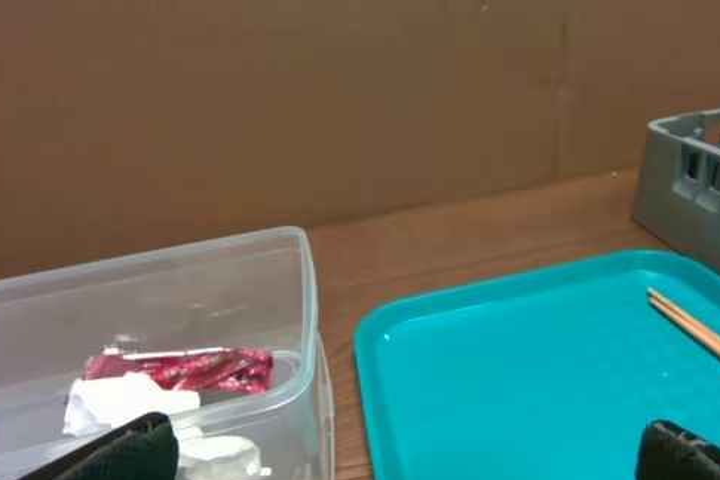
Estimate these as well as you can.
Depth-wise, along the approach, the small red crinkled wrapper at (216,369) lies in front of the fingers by 19 centimeters.
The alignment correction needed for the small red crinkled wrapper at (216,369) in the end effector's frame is 13 centimeters to the left and 13 centimeters down.
